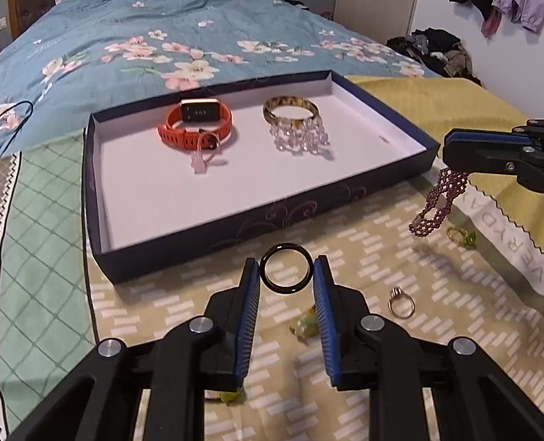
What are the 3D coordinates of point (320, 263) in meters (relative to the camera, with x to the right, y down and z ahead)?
(0.019, 0.017, 0.117)

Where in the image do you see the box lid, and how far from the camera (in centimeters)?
(181,236), 17.3 centimeters

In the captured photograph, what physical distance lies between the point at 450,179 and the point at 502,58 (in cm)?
170.5

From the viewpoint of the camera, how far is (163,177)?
24.5cm

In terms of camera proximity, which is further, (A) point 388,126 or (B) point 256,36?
(B) point 256,36

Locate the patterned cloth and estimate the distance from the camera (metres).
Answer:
(380, 216), 0.231 metres

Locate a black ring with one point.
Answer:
(286, 268)

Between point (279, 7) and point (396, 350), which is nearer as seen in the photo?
point (396, 350)

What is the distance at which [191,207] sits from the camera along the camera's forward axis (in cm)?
22.4

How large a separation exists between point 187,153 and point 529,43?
5.677ft

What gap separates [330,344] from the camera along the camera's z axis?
0.079 metres

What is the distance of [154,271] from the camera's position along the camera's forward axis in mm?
186

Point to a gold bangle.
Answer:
[292, 111]

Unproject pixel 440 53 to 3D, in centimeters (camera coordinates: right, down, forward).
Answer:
(92.6, -89.9, 131.1)

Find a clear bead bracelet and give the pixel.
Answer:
(304,139)

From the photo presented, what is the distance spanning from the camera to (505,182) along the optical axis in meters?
0.268

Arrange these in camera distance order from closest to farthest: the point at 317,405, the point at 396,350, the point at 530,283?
the point at 396,350, the point at 317,405, the point at 530,283

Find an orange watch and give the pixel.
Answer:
(196, 127)

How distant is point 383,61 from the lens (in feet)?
2.517

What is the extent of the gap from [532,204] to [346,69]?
561 mm

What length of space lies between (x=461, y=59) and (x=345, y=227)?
1726 millimetres

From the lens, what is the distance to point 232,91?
1.041 feet

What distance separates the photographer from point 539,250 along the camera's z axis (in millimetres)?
205
